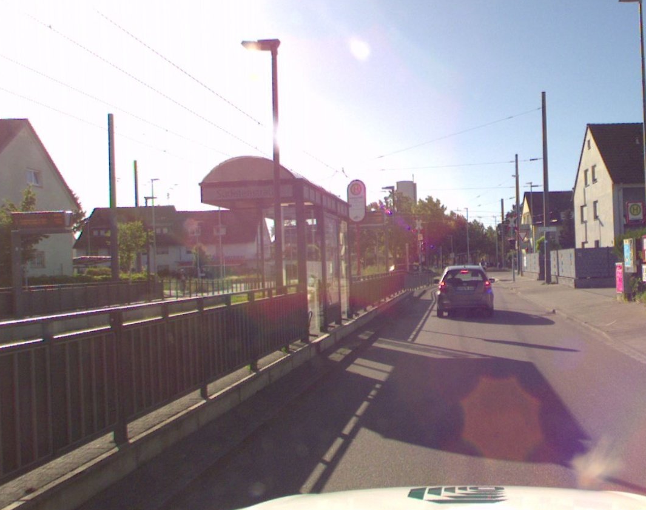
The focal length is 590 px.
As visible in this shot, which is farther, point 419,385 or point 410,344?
point 410,344

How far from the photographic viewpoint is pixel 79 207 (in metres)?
50.1

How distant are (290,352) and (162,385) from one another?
3.46m

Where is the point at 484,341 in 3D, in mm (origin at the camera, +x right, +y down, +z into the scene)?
(3241, 1693, 11147)

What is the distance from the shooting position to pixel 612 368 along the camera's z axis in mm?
7744

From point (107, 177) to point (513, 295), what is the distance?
969 inches

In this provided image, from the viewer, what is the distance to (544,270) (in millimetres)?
38354

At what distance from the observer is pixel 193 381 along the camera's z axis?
5.89 meters

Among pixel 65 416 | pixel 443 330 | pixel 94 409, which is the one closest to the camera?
pixel 65 416

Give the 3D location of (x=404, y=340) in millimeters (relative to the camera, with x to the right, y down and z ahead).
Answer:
(1780, 1740, 12011)

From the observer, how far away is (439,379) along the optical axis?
760cm

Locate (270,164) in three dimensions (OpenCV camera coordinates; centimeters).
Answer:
(-74, -148, 1016)

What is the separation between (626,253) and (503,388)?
1235cm

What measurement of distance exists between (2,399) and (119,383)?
3.62 feet

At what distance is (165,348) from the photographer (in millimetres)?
5421

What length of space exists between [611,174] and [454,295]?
27.6 metres

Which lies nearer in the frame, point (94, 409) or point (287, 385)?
point (94, 409)

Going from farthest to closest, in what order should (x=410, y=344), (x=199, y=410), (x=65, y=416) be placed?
(x=410, y=344) > (x=199, y=410) > (x=65, y=416)

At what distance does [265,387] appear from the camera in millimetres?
7204

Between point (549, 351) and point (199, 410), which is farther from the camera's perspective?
point (549, 351)

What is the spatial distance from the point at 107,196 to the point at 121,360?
34.9 meters

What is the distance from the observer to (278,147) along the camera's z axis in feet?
30.4

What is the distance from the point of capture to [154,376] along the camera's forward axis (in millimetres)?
5310
